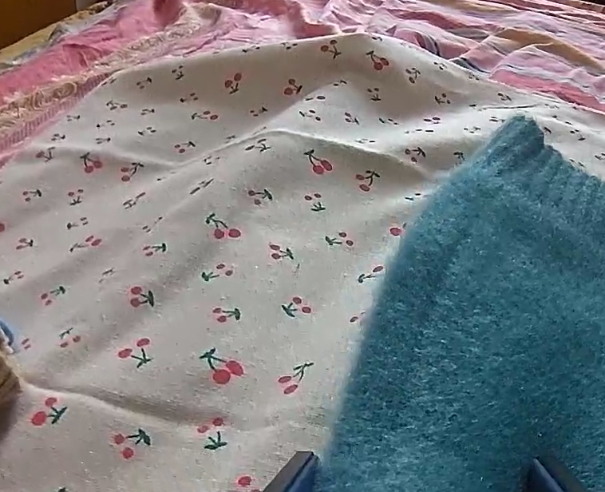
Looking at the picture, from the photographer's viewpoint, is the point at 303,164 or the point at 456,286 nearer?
the point at 456,286

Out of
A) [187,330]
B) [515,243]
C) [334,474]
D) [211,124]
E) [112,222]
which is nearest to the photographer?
[334,474]

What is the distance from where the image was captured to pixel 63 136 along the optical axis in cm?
39.9

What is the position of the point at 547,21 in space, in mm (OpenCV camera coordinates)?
(310, -312, 713)

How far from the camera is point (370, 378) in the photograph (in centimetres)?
15.4

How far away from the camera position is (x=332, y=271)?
0.273 meters

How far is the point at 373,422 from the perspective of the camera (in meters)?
0.145

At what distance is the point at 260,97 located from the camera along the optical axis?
0.427 m

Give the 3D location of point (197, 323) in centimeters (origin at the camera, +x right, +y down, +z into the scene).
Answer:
(-4.3, 3.0, 23.7)

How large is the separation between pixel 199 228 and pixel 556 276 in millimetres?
164

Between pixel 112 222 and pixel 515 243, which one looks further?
pixel 112 222

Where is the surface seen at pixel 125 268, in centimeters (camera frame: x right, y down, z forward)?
(-8.1, 0.8, 26.4)

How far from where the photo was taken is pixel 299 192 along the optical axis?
12.45 inches

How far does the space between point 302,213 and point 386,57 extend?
0.621 ft

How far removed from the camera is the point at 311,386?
0.675 ft

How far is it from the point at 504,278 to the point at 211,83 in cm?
31.8

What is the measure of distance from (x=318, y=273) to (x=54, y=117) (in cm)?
29.4

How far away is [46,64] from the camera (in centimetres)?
56.2

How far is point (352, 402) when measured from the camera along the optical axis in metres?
0.150

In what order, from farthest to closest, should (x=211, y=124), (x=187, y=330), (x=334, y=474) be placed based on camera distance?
(x=211, y=124), (x=187, y=330), (x=334, y=474)

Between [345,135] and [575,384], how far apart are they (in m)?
0.244

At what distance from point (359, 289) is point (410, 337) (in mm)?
98

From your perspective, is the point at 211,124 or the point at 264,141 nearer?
the point at 264,141
